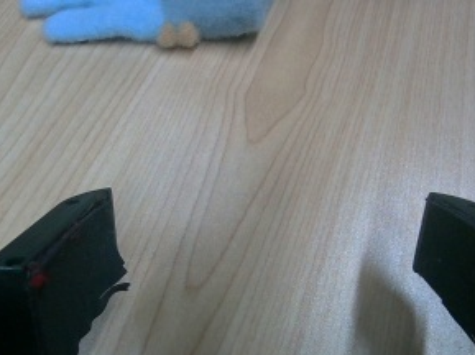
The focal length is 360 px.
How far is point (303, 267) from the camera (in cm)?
11.1
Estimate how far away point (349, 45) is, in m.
0.159
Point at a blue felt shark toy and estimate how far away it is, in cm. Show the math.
Position in the image: (168, 22)
Edge pixels: (45, 23), (262, 23)
Size in the image = 262 - 45 = 217 px
Physical size: about 10.2 cm
Depth = focal length * physical size / size in the image = 360 * 10.2 / 217 = 16.9 cm
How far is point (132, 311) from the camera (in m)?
0.107
